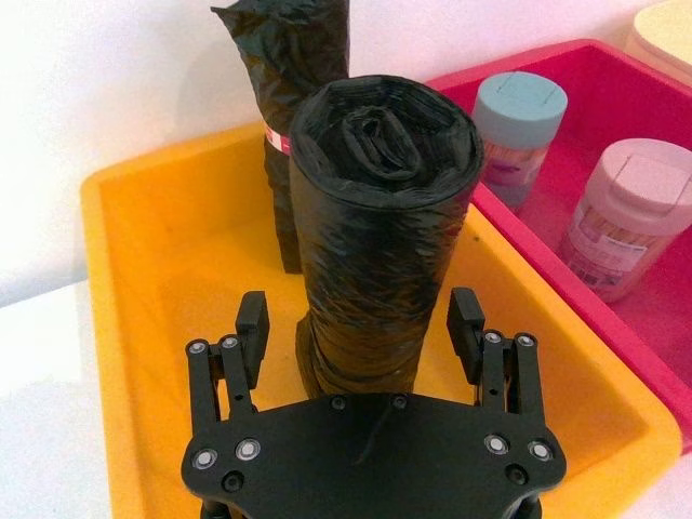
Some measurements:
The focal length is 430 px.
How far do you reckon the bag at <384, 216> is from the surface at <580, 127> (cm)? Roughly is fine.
33

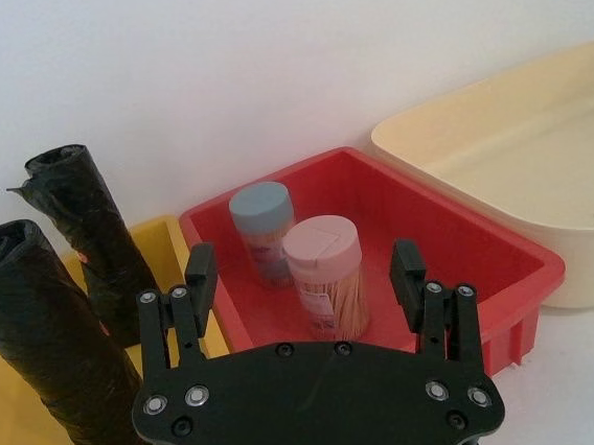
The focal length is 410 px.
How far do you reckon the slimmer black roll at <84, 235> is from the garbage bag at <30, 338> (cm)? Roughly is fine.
12

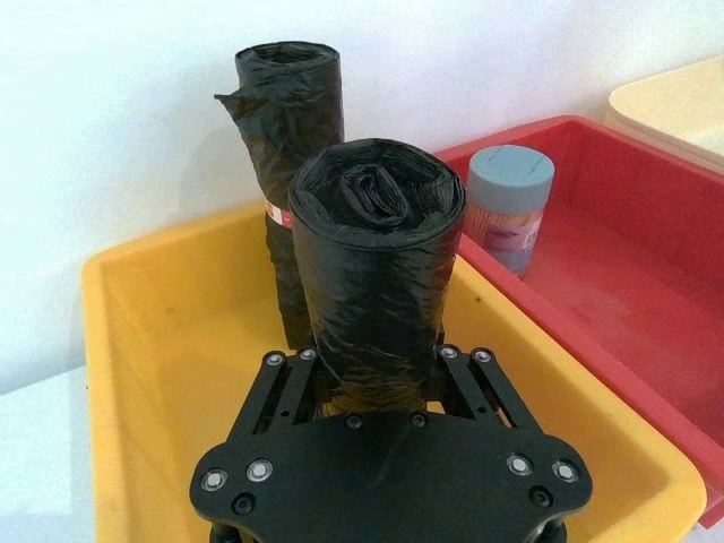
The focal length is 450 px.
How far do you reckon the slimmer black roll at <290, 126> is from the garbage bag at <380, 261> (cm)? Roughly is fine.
11

